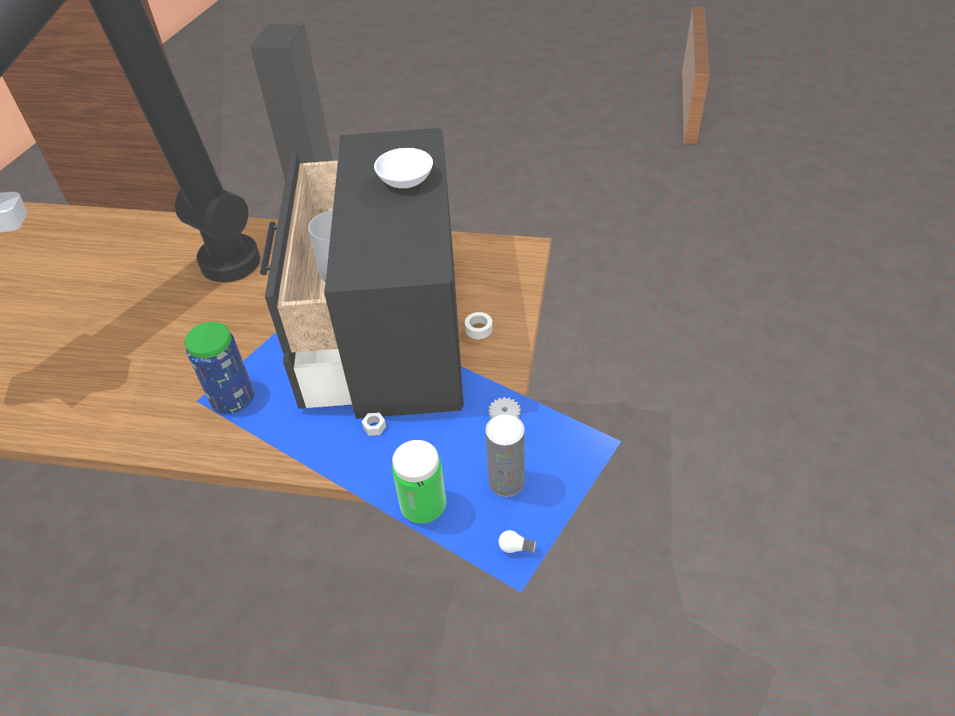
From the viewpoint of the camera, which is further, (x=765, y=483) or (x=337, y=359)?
(x=765, y=483)

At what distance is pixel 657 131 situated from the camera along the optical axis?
325.3 cm

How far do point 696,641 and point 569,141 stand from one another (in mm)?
2117

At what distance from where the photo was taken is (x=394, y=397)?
48.34 inches

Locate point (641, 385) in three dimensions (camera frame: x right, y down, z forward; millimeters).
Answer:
(486, 81, 2317)

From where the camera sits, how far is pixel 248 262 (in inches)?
58.96

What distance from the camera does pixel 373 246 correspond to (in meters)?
1.12

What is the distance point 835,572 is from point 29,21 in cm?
194.0

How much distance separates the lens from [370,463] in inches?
47.20

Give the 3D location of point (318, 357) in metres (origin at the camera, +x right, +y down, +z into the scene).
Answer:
(-0.271, -0.001, 1.335)

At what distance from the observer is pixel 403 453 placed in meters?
1.06

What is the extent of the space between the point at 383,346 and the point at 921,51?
359.6cm

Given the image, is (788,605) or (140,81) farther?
(788,605)

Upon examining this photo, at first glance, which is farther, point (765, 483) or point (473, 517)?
point (765, 483)

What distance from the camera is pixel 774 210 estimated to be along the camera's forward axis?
2.86 metres

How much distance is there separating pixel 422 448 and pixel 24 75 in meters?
2.37

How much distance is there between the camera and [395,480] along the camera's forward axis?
3.483 ft

